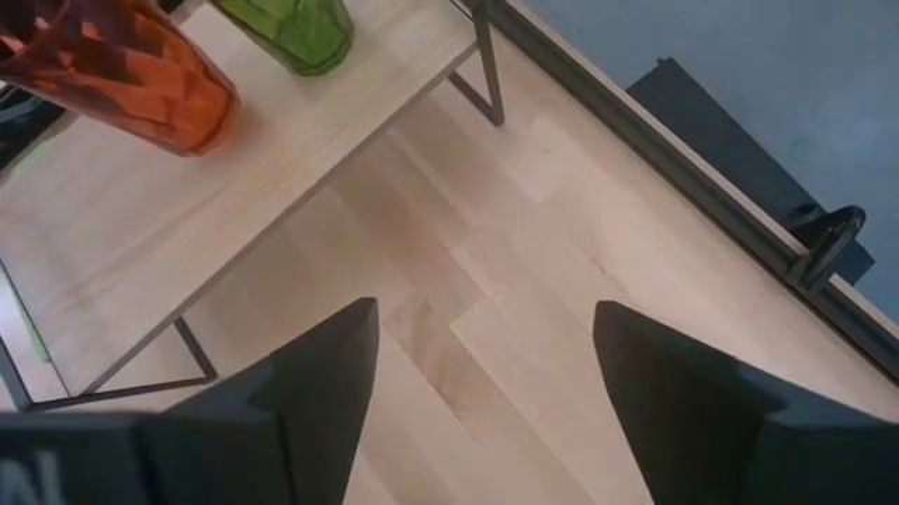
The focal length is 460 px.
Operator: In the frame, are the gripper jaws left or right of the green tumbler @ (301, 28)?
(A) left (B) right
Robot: (B) right
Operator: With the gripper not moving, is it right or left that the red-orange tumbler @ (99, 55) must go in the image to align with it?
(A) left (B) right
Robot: (B) right
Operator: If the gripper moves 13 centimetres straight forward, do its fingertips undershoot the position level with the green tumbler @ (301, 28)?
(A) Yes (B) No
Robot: (A) Yes
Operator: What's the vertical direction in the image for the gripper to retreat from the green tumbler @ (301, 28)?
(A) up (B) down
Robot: (B) down
